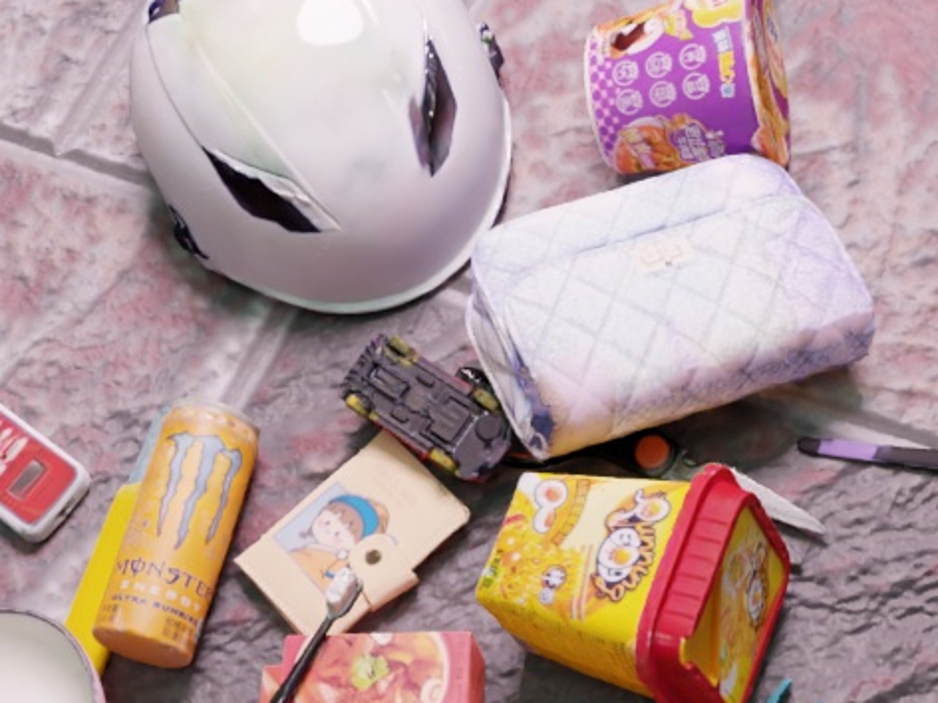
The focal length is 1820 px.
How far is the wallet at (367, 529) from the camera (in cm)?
101.5
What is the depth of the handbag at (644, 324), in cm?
97.1
